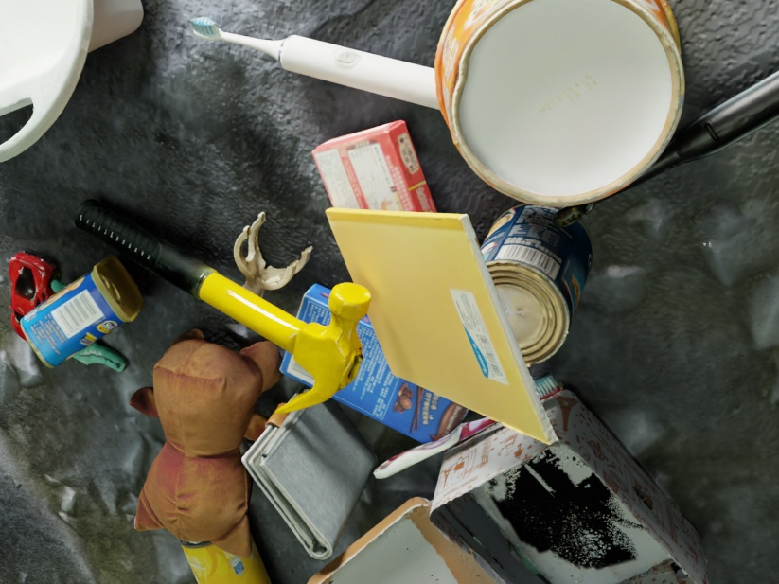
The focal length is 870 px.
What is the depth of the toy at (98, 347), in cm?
85.2
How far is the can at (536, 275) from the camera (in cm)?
58.4
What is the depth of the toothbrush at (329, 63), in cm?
62.9
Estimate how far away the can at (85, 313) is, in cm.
76.9
